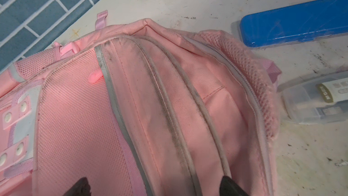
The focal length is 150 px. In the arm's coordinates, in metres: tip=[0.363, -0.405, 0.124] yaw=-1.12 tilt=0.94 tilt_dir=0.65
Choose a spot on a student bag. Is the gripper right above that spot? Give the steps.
Student bag: at (73, 116)
Spot straight below the gripper: (159, 182)
Offset right in the image ≈ -0.101 m
Offset up in the image ≈ 0.060 m
Image right, in the arm's axes = (cos(yaw), sin(yaw)) = (cos(-1.12), sin(-1.12)) = (0.436, -0.900)
Image up, in the arm's axes = (-sin(yaw), cos(yaw)) = (0.900, 0.436)
Move = offset right · image right + offset up · image up = -0.101 · (0.436, -0.900) + 0.060 · (0.900, 0.436) = (0.010, 0.117) m
Goal = tip + move = (0.363, -0.405) + (0.010, 0.117) = (0.373, -0.288) m
Distance to move = √(0.010² + 0.117²) = 0.117 m
Lined up (within 0.02 m)? 0.117 ≥ 0.02, so no
